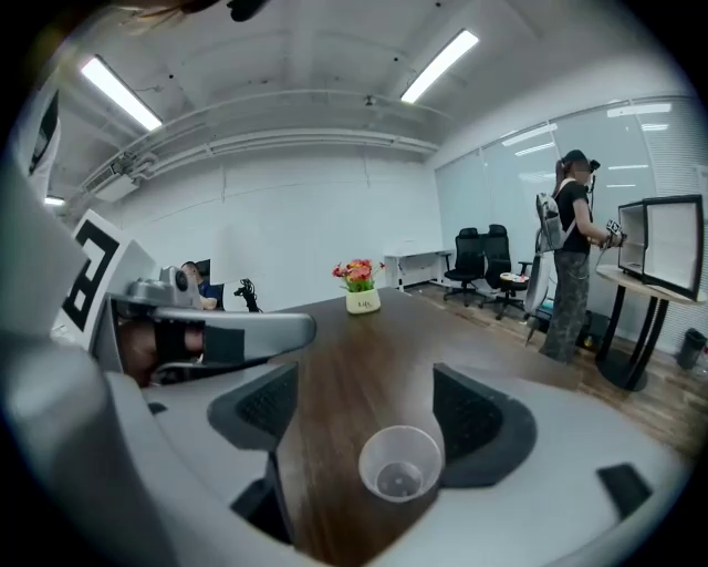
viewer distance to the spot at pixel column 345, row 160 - 2.48 metres
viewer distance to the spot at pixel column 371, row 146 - 2.56 metres
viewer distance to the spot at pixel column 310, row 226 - 2.51 metres
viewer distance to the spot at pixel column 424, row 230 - 3.04 metres
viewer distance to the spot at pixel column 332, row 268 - 2.74 metres
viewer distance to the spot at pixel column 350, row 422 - 0.20 metres
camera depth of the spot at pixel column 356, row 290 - 0.58 metres
